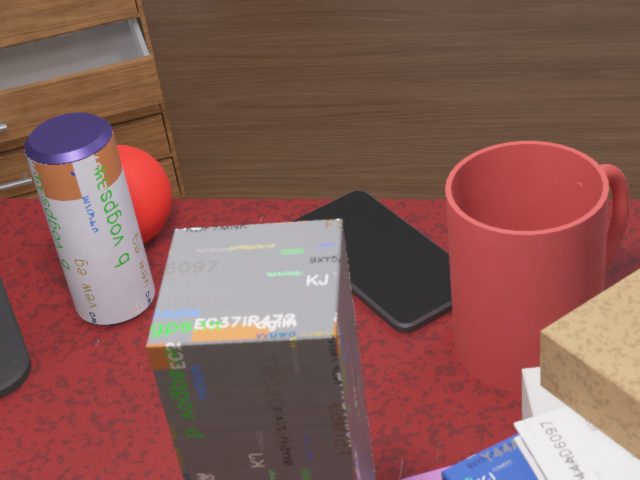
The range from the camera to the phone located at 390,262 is 0.748 m.
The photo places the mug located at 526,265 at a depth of 0.596 m.
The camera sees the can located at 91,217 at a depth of 0.685 m.
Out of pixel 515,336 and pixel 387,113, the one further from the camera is pixel 387,113.
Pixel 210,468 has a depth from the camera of 0.473 m.
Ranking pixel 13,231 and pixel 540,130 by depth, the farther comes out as pixel 540,130.
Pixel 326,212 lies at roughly 0.799 m from the camera.
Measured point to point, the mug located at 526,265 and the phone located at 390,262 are 0.163 m apart.
